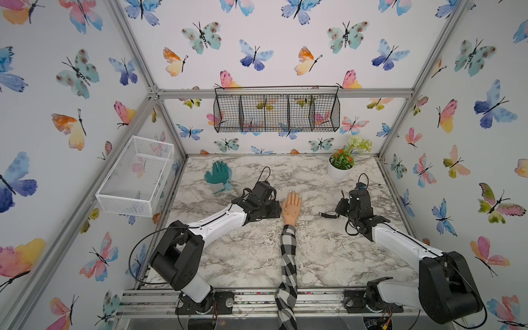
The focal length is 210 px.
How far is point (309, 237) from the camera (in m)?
0.92
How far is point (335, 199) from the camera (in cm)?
105.1
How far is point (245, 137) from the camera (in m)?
1.19
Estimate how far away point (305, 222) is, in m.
0.96
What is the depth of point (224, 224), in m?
0.55
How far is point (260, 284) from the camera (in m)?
0.80
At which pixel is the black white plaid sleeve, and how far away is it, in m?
(288, 286), 0.745 m
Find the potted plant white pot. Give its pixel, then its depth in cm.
(341, 161), 99.8 cm
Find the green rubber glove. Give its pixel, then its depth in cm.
(222, 173), 114.1 cm
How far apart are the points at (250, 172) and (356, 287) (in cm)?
72.4
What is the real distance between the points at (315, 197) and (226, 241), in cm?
48.0
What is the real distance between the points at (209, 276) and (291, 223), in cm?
39.3
